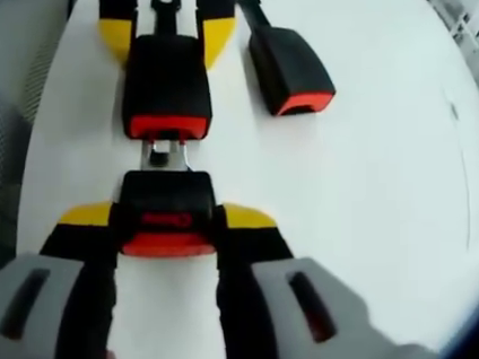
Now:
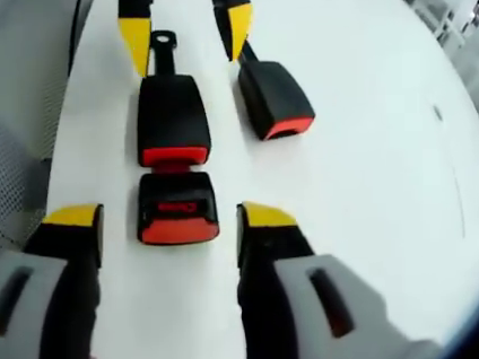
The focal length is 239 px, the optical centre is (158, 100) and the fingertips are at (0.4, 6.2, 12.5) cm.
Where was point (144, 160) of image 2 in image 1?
[132, 131]
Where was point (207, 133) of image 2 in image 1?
[208, 105]
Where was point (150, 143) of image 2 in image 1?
[142, 110]
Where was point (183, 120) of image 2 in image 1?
[181, 88]
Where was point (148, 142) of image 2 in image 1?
[139, 108]
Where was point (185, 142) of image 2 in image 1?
[183, 111]
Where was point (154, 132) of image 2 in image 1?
[146, 98]
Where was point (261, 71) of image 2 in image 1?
[275, 38]
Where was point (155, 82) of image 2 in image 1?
[152, 44]
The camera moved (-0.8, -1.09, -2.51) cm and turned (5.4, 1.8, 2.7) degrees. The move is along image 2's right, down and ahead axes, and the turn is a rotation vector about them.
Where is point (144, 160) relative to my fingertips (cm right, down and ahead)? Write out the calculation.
In image 1: (132, 131)
Lens distortion: small
Without the rotation = (132, 131) rotated by (-5.4, -1.8, -2.7) degrees = (126, 156)
Shift in x = 126 − 144 = -18 px
Pixels from centre = 126 − 158 = -32 px
Depth = (focal length × move right − pixels from centre × move ahead) ÷ shift = (239 × (-0.8) − (-32) × (-2.51)) ÷ (-18) = (-191.2 − 80.32) ÷ (-18) = -271.52 ÷ (-18) = 15.1 cm
Right of the camera = (x − centre x) × depth ÷ focal length = (144 − 158) × 15.1 ÷ 239 = -0.9 cm
Down from the camera = (y − centre y) × depth ÷ focal length = (160 − 100) × 15.1 ÷ 239 = 3.8 cm
From the fingertips = (right, down, depth) − fingertips = (-0.9, 3.8, 15.1) − (0.4, 6.2, 12.5) = (-1.3, -2.4, 2.6) cm
Between the fingers? no
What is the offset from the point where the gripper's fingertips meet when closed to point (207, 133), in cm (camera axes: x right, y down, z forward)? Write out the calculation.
In image 1: (208, 105)
Lens distortion: small
Without the rotation = (208, 105) rotated by (-5.4, -1.8, -2.7) degrees = (201, 125)
Shift in y = 125 − 133 = -8 px, too small to triangulate
Estimated depth ≈ 15.6 cm
Right of the camera = (x − centre x) × depth ÷ focal length = (207 − 158) × 15.6 ÷ 239 = 3.2 cm
Down from the camera = (y − centre y) × depth ÷ focal length = (133 − 100) × 15.6 ÷ 239 = 2.2 cm
From the fingertips = (right, down, depth) − fingertips = (3.2, 2.2, 15.6) − (0.4, 6.2, 12.5) = (2.8, -4.0, 3.1) cm
Between the fingers? no
